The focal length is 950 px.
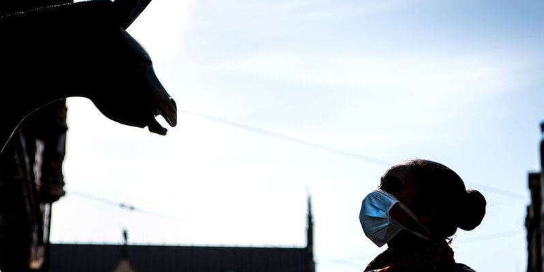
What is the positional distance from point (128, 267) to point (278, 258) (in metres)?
9.81

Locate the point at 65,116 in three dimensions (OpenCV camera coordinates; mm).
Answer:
(-4707, -444, 21680)

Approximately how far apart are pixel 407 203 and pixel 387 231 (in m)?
0.12

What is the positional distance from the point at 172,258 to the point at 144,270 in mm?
1956

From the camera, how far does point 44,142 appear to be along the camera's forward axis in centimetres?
2330

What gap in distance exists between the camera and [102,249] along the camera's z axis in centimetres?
6066

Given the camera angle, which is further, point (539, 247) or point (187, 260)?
point (187, 260)

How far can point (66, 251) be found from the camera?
59946 millimetres

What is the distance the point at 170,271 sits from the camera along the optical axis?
60.1 metres

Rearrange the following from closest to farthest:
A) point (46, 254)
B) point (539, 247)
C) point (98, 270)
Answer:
point (46, 254) → point (539, 247) → point (98, 270)

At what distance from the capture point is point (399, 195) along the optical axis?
336 centimetres

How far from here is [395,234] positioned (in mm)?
3368

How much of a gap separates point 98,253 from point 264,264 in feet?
34.9

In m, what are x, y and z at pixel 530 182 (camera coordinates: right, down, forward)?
(10.28, 1.86, 38.28)

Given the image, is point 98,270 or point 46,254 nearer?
point 46,254

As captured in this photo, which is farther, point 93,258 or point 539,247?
point 93,258

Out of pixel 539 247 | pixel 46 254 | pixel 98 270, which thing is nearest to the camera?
pixel 46 254

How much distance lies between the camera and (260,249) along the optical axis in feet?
204

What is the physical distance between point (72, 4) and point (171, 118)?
0.58 m

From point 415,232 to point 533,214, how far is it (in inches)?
1425

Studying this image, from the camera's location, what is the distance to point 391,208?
3.32m

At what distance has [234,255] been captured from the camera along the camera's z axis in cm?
6164

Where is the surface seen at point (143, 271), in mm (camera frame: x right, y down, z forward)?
(-8093, 8524, 59852)
